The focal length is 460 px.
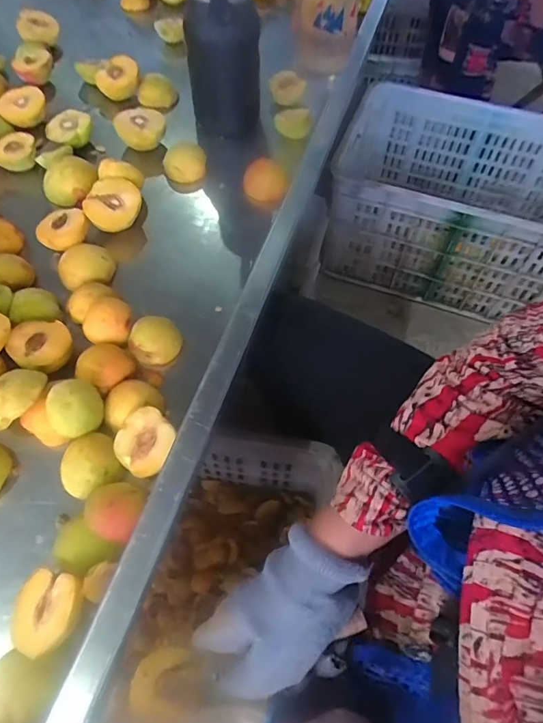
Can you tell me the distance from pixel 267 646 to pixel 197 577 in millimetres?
386

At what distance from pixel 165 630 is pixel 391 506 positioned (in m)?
0.458

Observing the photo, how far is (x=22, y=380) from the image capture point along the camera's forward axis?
42.0 cm

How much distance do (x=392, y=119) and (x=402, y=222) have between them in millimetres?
214

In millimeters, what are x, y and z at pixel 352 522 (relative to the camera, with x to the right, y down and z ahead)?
(53, 105, 297)

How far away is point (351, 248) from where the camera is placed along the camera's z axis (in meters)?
0.923

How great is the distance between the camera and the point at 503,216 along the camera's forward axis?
0.718 m

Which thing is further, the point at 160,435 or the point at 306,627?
the point at 160,435

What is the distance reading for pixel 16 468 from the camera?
425mm

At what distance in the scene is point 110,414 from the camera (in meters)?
0.434

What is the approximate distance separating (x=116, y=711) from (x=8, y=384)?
276mm

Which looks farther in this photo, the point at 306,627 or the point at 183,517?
the point at 183,517

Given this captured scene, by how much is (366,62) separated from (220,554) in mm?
897

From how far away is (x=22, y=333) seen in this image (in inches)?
18.02

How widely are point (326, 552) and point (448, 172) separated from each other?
2.880ft

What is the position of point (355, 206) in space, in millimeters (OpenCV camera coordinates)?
(151, -278, 828)

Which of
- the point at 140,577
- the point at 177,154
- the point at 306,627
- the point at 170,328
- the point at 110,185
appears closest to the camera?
the point at 306,627

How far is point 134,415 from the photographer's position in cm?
42.2

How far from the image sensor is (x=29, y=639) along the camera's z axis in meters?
0.327

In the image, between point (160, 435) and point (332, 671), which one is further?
point (160, 435)

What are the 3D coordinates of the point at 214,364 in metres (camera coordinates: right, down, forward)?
(-0.054, 0.003, 0.430)

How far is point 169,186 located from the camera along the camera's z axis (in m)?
0.618

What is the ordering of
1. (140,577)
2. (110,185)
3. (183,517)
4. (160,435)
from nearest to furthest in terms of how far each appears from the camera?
1. (140,577)
2. (160,435)
3. (110,185)
4. (183,517)
